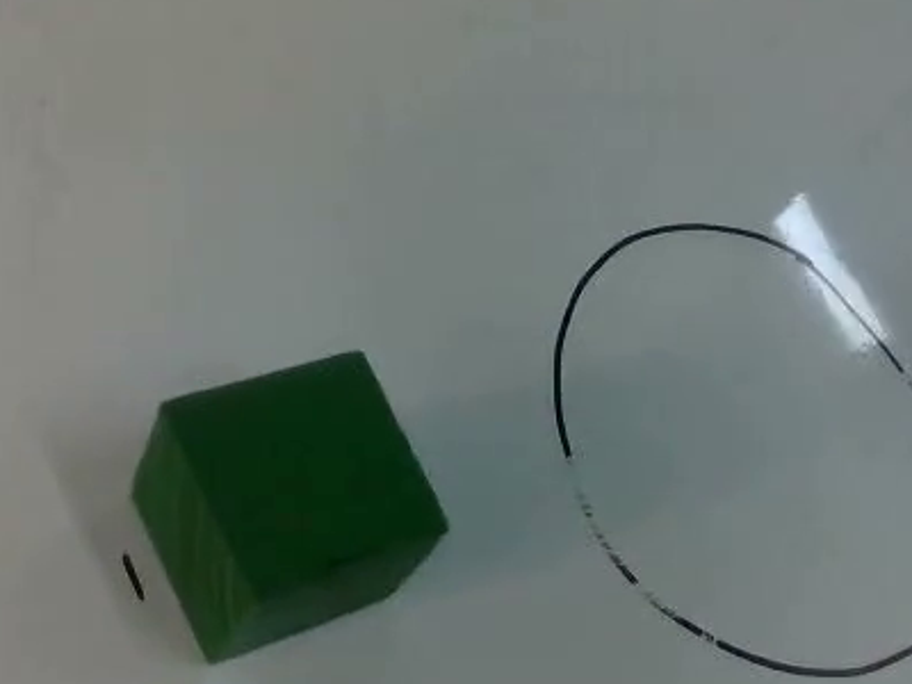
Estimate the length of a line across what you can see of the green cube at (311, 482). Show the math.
Actual span ≈ 6.7 cm
Endpoints: (158, 553), (407, 439)
Apparent span = √((407 − 158)² + (553 − 439)²) = 274 px
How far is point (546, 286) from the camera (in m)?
0.429
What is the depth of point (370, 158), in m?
0.423
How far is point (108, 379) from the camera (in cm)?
35.8
